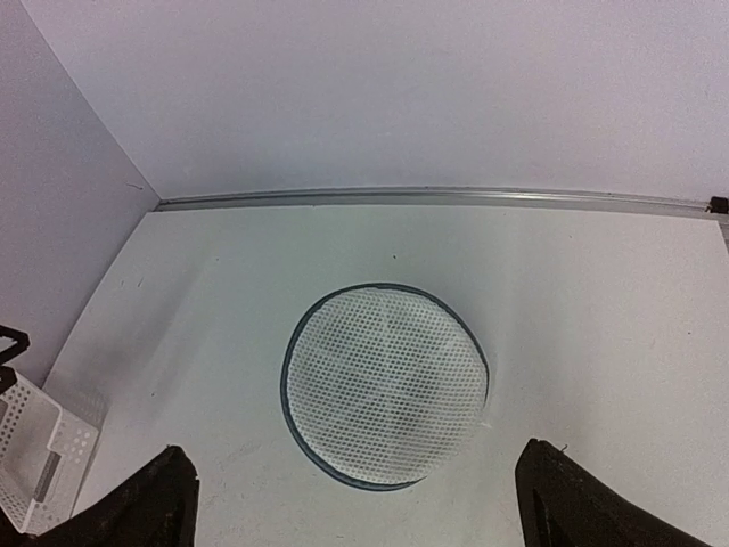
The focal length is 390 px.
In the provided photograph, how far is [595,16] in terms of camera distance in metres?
0.311

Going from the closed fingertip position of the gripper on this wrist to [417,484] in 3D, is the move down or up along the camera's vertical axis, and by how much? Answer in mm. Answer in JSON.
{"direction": "down", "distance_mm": 151}

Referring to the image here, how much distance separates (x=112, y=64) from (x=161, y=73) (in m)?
0.127

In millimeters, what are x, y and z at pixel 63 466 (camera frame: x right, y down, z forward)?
(-415, 272, 398)

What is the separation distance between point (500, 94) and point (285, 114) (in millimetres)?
325

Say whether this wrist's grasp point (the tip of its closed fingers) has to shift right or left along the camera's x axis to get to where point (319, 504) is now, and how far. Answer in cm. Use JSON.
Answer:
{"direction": "left", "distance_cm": 3.9}

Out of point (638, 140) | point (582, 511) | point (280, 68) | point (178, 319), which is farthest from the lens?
point (178, 319)

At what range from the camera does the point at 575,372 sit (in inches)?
13.81

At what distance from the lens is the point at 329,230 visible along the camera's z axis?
1.926 ft

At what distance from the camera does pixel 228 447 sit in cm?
41.7

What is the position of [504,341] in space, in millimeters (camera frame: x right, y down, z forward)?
(159, 72, 399)

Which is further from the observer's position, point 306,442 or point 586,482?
point 306,442

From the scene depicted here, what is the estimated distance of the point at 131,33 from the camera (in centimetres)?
49.5

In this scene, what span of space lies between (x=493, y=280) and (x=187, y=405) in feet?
1.394

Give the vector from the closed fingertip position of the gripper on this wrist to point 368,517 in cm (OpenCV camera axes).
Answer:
(1.1, 18.5, 23.5)

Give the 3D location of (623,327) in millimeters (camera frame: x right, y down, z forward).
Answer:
(292, 58, 357)

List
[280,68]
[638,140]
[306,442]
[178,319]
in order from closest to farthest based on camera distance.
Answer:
[306,442] → [638,140] → [280,68] → [178,319]

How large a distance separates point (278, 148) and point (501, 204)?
376 mm

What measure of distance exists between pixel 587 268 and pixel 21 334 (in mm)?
661

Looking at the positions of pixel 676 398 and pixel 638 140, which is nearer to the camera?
pixel 676 398

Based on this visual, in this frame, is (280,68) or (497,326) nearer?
(497,326)

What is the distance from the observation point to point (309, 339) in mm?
297

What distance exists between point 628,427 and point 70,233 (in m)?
0.968

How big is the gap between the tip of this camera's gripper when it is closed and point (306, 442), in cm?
19.8

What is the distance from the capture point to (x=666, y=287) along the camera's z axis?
1.185 feet

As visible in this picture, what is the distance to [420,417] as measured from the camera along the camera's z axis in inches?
10.99

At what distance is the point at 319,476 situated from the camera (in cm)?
36.8
